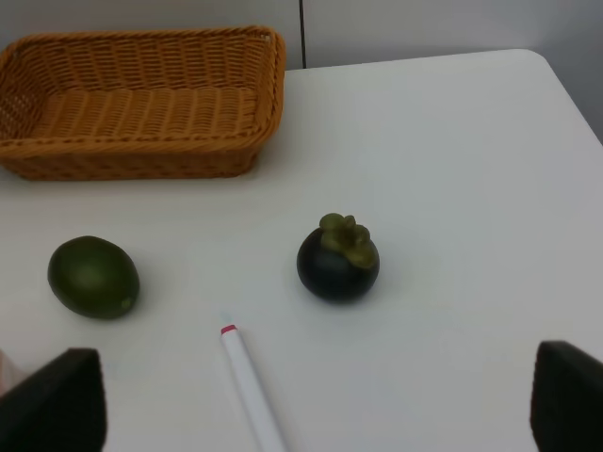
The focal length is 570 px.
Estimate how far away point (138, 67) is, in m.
0.623
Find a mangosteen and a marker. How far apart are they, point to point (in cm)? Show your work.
Mangosteen: pixel (338, 259), depth ≈ 40.3 cm
Marker: pixel (252, 386), depth ≈ 38.2 cm
Gap across the image ≈ 10.3 cm
Depth gap = 40.3 - 38.2 = 2.1 cm
Straight-line distance = sqrt(gap across the image^2 + depth gap^2) = sqrt(10.3^2 + 2.1^2) = 10.5 cm
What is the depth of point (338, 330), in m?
0.422
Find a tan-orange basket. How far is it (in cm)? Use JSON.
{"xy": [142, 155], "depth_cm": 50.0}
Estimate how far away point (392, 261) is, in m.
0.461
